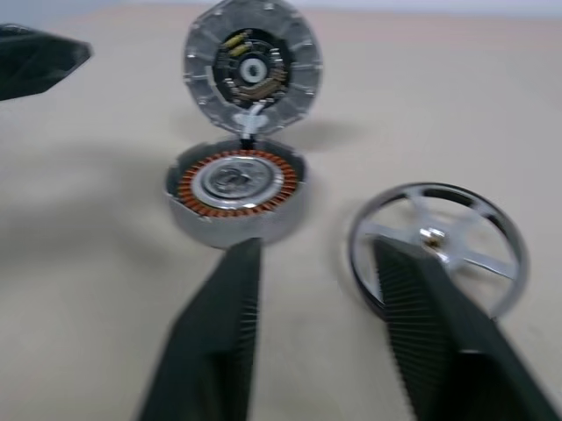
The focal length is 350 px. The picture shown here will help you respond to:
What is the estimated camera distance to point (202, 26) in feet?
0.717

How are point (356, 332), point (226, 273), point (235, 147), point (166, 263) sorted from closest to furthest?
1. point (226, 273)
2. point (356, 332)
3. point (166, 263)
4. point (235, 147)

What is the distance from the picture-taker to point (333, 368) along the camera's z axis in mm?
157

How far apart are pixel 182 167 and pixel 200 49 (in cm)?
7.9

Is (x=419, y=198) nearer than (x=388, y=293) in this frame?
No

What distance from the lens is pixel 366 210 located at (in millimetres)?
196

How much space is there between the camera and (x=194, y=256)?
211 millimetres

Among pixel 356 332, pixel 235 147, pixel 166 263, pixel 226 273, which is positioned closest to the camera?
pixel 226 273

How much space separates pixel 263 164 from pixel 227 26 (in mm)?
91

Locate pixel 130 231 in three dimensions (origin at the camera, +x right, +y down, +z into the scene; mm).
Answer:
(-98, 14, 229)

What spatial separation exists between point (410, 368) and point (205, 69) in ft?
0.726

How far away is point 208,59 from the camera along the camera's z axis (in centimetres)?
23.1

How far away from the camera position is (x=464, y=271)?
7.61 inches

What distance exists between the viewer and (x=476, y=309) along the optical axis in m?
0.065

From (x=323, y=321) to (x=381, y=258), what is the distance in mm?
91

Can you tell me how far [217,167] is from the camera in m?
0.240

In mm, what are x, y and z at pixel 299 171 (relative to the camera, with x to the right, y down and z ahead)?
(15, -27, 232)

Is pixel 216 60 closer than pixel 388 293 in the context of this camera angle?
No

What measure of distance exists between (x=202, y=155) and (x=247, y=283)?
0.192m

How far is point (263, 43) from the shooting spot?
228 mm

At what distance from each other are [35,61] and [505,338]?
18.8 centimetres

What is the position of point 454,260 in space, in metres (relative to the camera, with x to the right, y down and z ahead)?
(0.085, 0.023, 0.166)

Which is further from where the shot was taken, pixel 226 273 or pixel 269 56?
pixel 269 56
